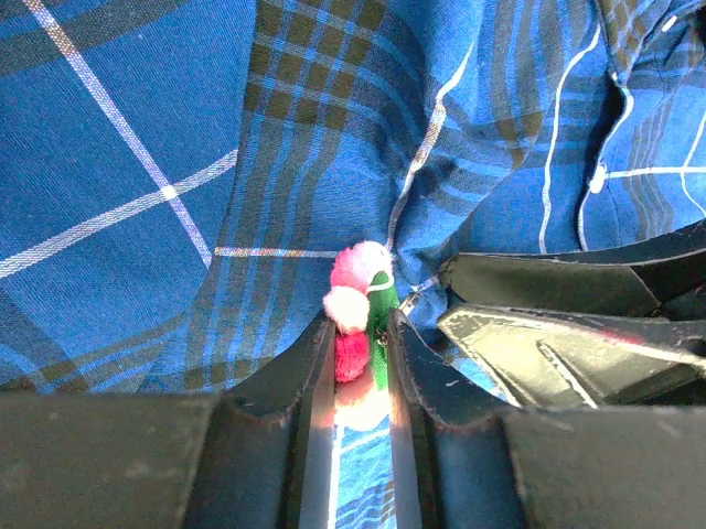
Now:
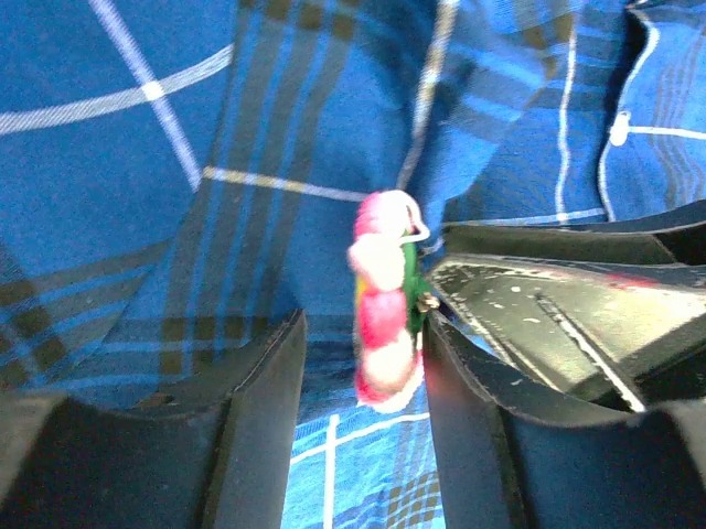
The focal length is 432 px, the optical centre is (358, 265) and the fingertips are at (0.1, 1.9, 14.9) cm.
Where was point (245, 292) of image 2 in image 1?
[252, 341]
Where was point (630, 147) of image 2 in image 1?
[607, 192]
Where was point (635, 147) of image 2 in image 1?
[612, 192]
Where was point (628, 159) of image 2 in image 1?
[604, 204]
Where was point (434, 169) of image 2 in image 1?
[411, 228]
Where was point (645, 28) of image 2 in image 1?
[623, 96]
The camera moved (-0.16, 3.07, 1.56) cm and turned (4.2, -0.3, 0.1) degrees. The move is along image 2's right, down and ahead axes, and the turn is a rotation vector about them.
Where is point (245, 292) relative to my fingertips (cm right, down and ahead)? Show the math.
Match in image 1: (252, 341)
Lens distortion: small
With the camera's turn undone = (252, 341) rotated by (-4.2, 0.3, -0.1) degrees = (253, 374)
Disparity in y = 374 − 292 = 82 px
Pixels from centre = 374 − 265 = 109 px
Depth = (focal length × move down − pixels from centre × move ahead) / disparity = (432 × 3.07 − 109 × 1.56) / 82 = (1326.24 − 170.04) / 82 = 1156.2 / 82 = 14.1 cm
Right of the camera = (x − centre x) × depth / focal length = (245 − 358) × 14.1 / 432 = -3.7 cm
Down from the camera = (y − centre y) × depth / focal length = (292 − 265) × 14.1 / 432 = 0.9 cm
Offset = (right, down, depth) − fingertips = (-3.7, 0.9, 14.1) − (0.1, 1.9, 14.9) = (-3.8, -1.0, -0.8) cm
If I closed now, would that point be between the fingertips? maybe
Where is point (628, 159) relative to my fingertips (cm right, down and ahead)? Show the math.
Match in image 1: (604, 204)
Lens distortion: small
With the camera's turn undone = (604, 204) rotated by (-4.2, 0.3, -0.1) degrees = (605, 235)
Disparity in y = 235 − 159 = 76 px
Pixels from centre = 235 − 265 = -30 px
Depth = (focal length × move down − pixels from centre × move ahead) / disparity = (432 × 3.07 − (-30) × 1.56) / 76 = (1326.24 − (-46.8)) / 76 = 1373.04 / 76 = 18.1 cm
Right of the camera = (x − centre x) × depth / focal length = (628 − 358) × 18.1 / 432 = 11.3 cm
Down from the camera = (y − centre y) × depth / focal length = (159 − 265) × 18.1 / 432 = -4.4 cm
Offset = (right, down, depth) − fingertips = (11.3, -4.4, 18.1) − (0.1, 1.9, 14.9) = (11.2, -6.3, 3.2) cm
If I closed now, would that point be between the fingertips? no
